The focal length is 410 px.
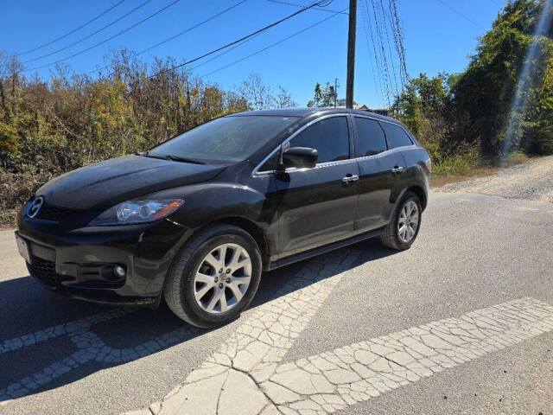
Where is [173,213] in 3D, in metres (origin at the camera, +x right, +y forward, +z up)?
(-0.69, 2.73, -0.04)

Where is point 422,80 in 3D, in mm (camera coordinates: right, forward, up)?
(6177, 17188, 5339)

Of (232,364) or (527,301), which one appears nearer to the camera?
(232,364)

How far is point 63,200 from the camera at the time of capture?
2877 mm

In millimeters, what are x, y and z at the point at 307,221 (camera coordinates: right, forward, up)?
(270, 3590, -126)

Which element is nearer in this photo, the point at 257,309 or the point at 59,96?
the point at 257,309

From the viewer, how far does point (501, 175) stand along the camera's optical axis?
515 inches

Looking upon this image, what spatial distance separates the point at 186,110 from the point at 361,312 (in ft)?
27.1

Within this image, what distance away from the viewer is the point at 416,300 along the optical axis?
365cm

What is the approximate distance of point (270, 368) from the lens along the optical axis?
2.57m

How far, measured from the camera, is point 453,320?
3.29 metres

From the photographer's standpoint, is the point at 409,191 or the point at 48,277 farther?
the point at 409,191

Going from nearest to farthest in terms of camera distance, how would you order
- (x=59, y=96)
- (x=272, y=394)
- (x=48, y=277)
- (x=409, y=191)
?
(x=272, y=394)
(x=48, y=277)
(x=409, y=191)
(x=59, y=96)

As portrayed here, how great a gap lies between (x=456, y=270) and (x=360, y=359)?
2283mm

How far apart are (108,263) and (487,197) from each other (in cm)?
878

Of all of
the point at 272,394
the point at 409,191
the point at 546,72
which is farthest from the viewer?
the point at 546,72

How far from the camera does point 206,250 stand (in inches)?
113

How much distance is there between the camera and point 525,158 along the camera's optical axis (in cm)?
1719

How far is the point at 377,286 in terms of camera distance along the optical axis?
3943 mm

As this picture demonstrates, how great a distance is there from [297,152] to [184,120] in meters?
7.71

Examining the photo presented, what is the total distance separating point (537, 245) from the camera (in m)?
5.46

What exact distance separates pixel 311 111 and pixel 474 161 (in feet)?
43.9

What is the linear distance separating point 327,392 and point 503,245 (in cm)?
413
